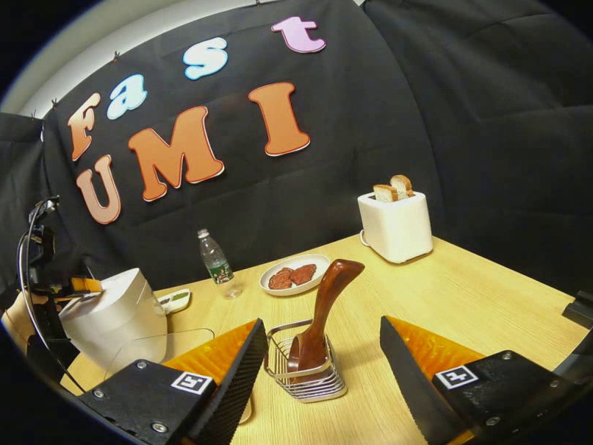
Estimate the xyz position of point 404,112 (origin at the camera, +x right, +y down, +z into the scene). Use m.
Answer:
(0.393, -0.465, 0.717)

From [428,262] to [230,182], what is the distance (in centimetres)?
65.5

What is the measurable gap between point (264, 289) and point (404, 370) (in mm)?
496

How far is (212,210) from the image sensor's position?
78.6cm

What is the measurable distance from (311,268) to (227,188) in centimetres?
41.7

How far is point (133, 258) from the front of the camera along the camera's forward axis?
2.712ft

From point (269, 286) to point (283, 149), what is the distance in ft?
1.60

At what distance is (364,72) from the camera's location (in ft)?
2.21

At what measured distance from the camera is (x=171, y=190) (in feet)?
2.48

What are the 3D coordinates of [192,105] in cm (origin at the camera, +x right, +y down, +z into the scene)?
(-38.4, -46.5, 68.1)

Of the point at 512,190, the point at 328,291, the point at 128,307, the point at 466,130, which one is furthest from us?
the point at 466,130

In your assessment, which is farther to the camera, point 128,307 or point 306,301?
point 306,301

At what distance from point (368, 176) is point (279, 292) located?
0.53 metres

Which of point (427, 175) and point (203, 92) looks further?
point (427, 175)

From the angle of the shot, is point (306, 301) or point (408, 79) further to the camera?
point (408, 79)

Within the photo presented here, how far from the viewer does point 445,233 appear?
2.567ft

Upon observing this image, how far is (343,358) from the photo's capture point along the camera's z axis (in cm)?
29.0

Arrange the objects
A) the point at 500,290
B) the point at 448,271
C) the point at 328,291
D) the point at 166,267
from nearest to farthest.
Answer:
the point at 328,291 < the point at 500,290 < the point at 448,271 < the point at 166,267

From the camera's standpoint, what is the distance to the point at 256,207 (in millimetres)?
791

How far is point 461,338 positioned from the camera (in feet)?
0.75

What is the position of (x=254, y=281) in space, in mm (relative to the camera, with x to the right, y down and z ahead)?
(-129, 202, 684)

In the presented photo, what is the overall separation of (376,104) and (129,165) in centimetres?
96.0

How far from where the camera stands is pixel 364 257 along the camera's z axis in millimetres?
605
